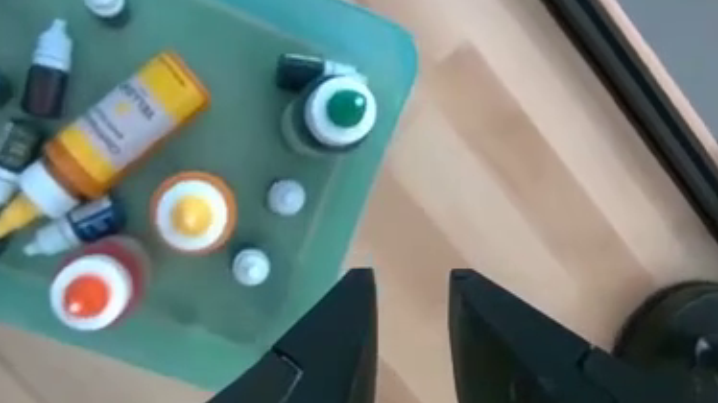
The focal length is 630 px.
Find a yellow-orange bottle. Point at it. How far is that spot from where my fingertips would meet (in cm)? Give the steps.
Where the fingertips would meet: at (427, 303), depth ≈ 10.9 cm
Yellow-orange bottle: at (162, 96), depth ≈ 30.2 cm
Ahead = object depth − fingertip depth = 30.2 − 10.9 = 19.3 cm
Right of the fingertips ≈ -10.9 cm
Down from the fingertips ≈ -6.7 cm
Total distance = √(ahead² + right² + down²) = √(19.3² + (-10.9)² + (-6.7)²) = 23.2 cm
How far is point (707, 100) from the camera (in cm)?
141.7
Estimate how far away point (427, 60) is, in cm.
36.5
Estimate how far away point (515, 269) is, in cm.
38.1
